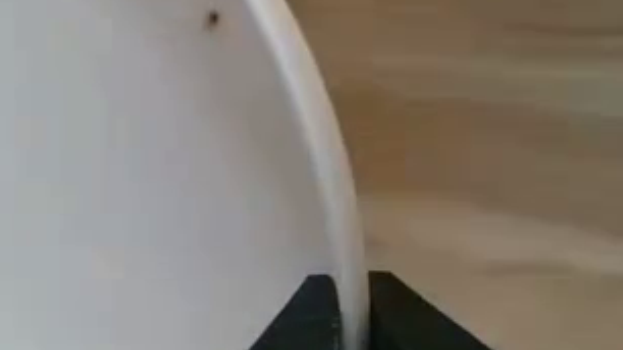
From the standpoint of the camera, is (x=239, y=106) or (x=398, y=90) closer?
(x=239, y=106)

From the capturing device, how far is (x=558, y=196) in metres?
0.188

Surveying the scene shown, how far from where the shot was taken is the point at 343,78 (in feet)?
0.634

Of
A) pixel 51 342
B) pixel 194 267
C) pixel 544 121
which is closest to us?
pixel 194 267

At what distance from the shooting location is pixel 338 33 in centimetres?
18.9

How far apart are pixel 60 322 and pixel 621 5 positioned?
0.159 metres

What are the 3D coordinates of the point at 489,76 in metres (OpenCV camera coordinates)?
(0.048, -0.027, 0.182)

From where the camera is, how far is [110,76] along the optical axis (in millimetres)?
132

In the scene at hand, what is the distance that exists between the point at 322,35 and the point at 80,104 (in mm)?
79

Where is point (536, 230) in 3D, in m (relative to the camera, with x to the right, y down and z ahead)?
(0.065, 0.016, 0.194)

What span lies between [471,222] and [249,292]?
92 millimetres

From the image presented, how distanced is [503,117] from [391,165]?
0.035 meters

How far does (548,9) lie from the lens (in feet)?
0.565

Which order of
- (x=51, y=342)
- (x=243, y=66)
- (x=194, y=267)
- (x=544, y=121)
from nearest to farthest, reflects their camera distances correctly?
(x=243, y=66), (x=194, y=267), (x=51, y=342), (x=544, y=121)

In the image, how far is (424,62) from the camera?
186mm

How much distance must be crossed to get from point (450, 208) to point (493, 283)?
0.091 feet

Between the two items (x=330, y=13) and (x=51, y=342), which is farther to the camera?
(x=330, y=13)

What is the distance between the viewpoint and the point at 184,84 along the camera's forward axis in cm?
12.4

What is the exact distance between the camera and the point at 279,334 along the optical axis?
0.080m

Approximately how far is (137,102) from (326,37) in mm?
76

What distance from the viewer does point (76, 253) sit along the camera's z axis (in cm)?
15.0

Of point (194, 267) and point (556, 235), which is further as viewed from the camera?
point (556, 235)

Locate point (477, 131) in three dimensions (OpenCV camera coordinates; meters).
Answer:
(0.047, -0.012, 0.188)
